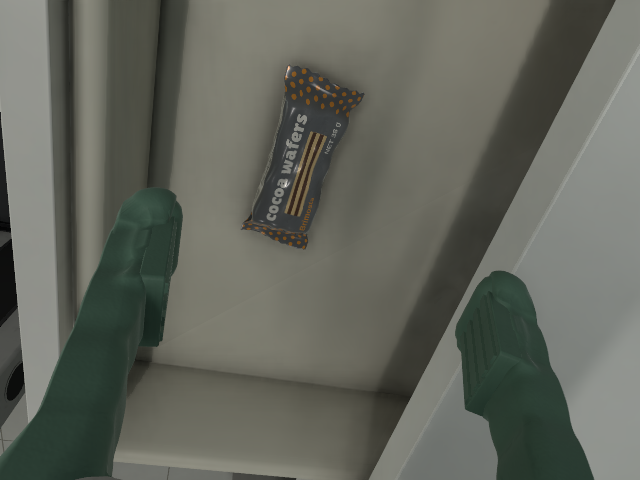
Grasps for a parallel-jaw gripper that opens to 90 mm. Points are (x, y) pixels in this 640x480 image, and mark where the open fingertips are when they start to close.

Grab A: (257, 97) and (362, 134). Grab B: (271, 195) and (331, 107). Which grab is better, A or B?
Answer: A

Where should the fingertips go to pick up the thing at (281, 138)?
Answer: [[253, 150], [338, 176]]

